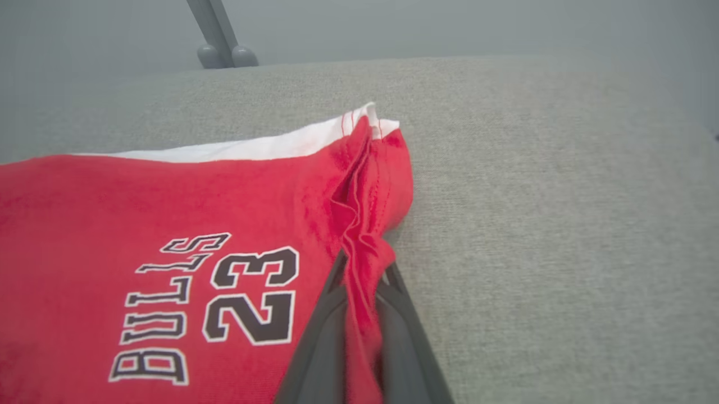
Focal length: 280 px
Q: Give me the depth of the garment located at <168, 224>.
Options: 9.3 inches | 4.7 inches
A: 4.7 inches
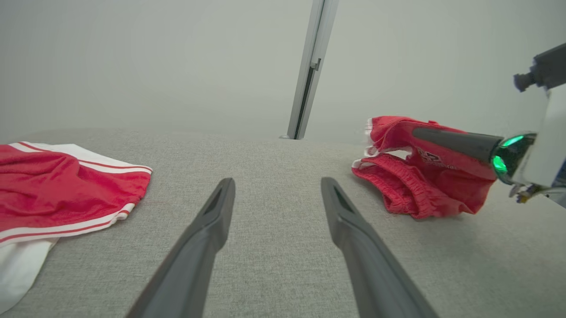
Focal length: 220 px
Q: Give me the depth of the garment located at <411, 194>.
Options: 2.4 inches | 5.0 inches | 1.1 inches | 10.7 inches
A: 10.7 inches
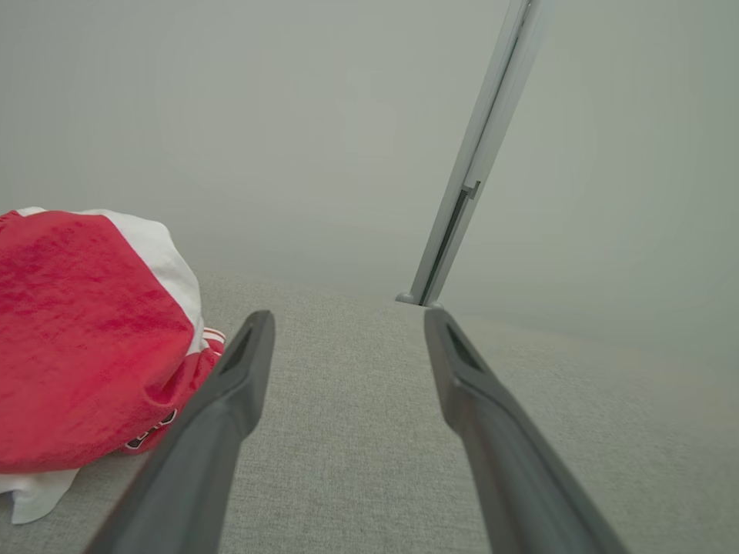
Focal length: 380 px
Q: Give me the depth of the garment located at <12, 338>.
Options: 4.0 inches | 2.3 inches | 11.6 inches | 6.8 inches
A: 6.8 inches
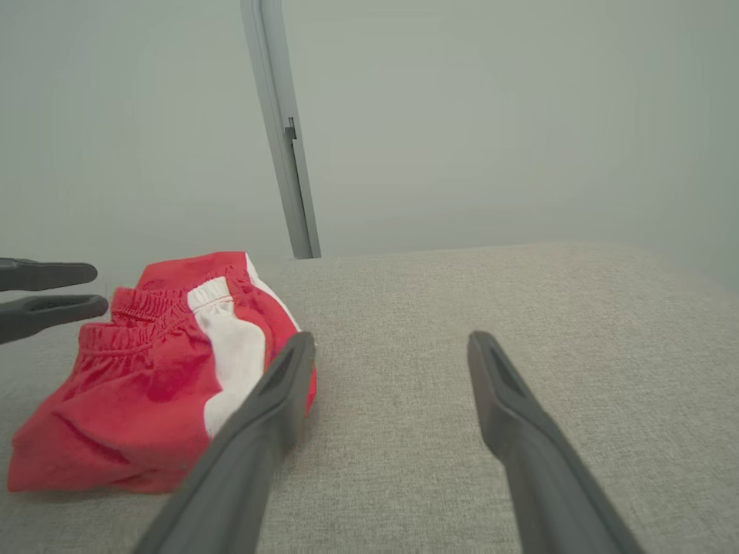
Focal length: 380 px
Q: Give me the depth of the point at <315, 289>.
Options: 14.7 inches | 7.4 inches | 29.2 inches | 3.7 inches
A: 14.7 inches
